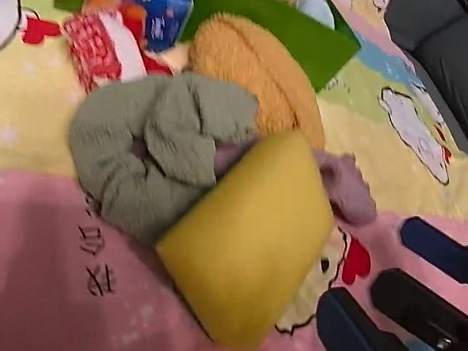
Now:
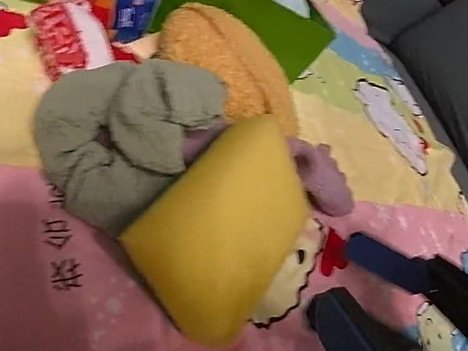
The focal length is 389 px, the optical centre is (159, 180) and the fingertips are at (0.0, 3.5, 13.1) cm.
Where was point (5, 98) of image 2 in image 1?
[40, 107]
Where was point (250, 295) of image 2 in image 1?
[276, 303]
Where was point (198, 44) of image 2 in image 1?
[228, 57]
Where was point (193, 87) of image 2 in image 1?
[225, 101]
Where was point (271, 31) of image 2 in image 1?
[298, 42]
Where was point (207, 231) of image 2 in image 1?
[236, 240]
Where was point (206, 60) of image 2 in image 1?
[236, 73]
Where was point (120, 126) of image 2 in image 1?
[155, 139]
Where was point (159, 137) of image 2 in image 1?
[192, 150]
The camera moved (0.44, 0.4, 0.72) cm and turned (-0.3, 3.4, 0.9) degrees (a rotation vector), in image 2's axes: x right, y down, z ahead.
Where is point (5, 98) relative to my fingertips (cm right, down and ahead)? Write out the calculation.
Same point in image 1: (40, 107)
Lens distortion: too large to triangulate
Estimated depth ≈ 20.9 cm
Right of the camera ≈ -8.9 cm
Down from the camera ≈ -4.7 cm
From the fingertips = (right, down, depth) - fingertips = (-8.9, -4.7, 20.9) - (0.0, 3.5, 13.1) = (-8.9, -8.2, 7.8) cm
Between the fingers? no
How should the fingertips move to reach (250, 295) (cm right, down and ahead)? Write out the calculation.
Same point in image 1: (276, 303)
Lens distortion: too large to triangulate
Estimated depth ≈ 15.4 cm
Right of the camera ≈ 3.8 cm
Down from the camera ≈ 4.8 cm
From the fingertips = (right, down, depth) - fingertips = (3.8, 4.8, 15.4) - (0.0, 3.5, 13.1) = (3.8, 1.3, 2.3) cm
Between the fingers? no
